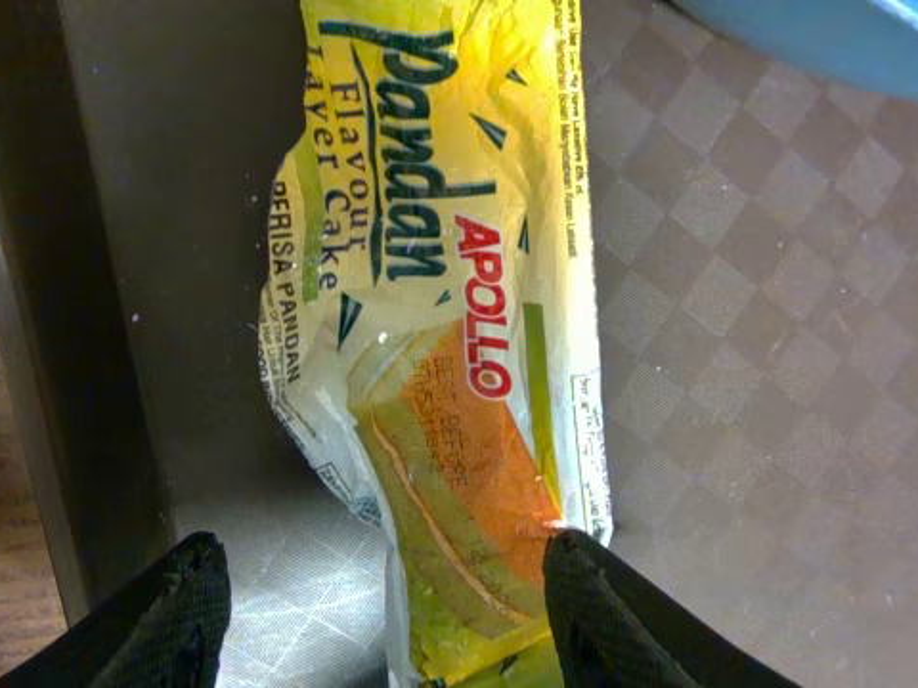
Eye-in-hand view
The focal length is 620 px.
Query: How far is the snack wrapper from the tool's pointing line, up or down, in the wrist camera image?
Result: Shift 1.3 in up to line up.
Query: How far laterally do the gripper fingers have to travel to be aligned with the snack wrapper?
Result: Estimate: 0.3 in to the right.
Query: How far is the snack wrapper beyond where the jaws currently end, along the gripper axis?
Result: 0.6 in or so.
